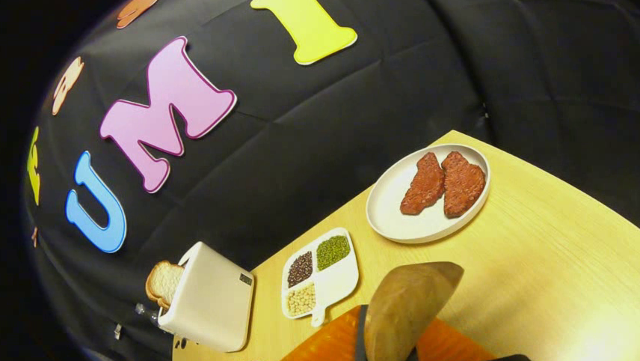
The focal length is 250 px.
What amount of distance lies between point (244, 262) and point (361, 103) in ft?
1.929

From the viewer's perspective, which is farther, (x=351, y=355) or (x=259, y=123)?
(x=259, y=123)

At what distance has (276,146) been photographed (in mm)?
570

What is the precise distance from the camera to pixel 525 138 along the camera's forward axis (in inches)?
20.92

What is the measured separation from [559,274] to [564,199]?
0.114 meters

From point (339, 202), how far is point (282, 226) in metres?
0.172

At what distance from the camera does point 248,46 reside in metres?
0.479

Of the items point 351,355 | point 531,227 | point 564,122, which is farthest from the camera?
point 564,122

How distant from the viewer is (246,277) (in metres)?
0.472

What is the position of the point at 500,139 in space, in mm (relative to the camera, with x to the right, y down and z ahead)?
(579, -172, 617)

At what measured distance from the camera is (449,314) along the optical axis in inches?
7.15

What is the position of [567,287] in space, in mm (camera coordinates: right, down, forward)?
(219, 110, 106)

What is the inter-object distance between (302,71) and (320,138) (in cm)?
19.4

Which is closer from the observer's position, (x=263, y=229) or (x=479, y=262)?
(x=479, y=262)

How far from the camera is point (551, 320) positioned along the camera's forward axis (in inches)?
3.78

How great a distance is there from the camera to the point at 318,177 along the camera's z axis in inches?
24.03

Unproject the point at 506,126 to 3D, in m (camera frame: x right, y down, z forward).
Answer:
(0.565, -0.213, 0.568)

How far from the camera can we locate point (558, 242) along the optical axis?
14.7cm

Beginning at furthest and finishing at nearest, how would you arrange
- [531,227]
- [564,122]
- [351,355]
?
1. [564,122]
2. [531,227]
3. [351,355]

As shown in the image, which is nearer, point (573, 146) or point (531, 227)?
point (531, 227)

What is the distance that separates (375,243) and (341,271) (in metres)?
0.072

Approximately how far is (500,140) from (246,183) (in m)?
0.788

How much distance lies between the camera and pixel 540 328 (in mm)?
100
